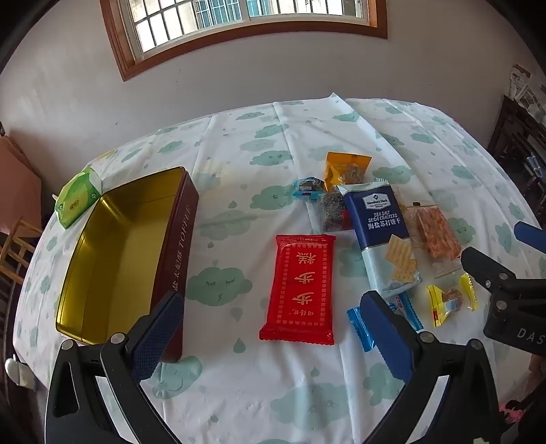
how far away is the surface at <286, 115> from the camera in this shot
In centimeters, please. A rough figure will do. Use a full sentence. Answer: The surface at <286, 115> appears at a camera distance of 44 centimeters.
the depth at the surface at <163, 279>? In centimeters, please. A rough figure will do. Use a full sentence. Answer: From where the picture was taken, the surface at <163, 279> is about 17 centimeters away.
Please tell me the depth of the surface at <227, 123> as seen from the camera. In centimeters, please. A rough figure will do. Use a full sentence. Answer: Measured from the camera, the surface at <227, 123> is 47 centimeters away.
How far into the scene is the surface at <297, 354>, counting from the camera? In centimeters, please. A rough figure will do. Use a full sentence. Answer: The surface at <297, 354> has a depth from the camera of 15 centimeters.
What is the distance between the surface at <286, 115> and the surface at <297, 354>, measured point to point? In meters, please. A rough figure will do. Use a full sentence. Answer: The vector from the surface at <286, 115> to the surface at <297, 354> has a length of 0.47 meters.
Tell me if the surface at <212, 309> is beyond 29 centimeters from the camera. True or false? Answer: false
